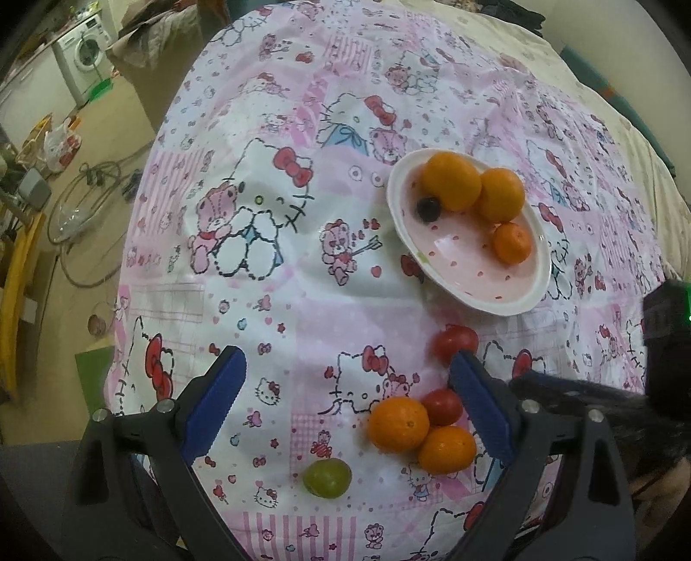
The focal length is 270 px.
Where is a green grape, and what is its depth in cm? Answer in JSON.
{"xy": [327, 478], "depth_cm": 13.2}
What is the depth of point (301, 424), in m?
0.160
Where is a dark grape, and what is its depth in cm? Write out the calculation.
Location: (429, 208)
Opposite edges: (424, 197), (433, 222)
Size in pixels = √((433 - 424)² + (222 - 197)²) = 27 px
Actual size ≈ 2.5 cm
Distance = focal length × actual size / size in pixels = 270 × 2.5 / 27 = 25.0 cm
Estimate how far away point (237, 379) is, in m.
0.101
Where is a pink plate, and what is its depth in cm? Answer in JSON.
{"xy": [510, 298], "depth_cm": 21.6}
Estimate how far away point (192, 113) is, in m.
0.241
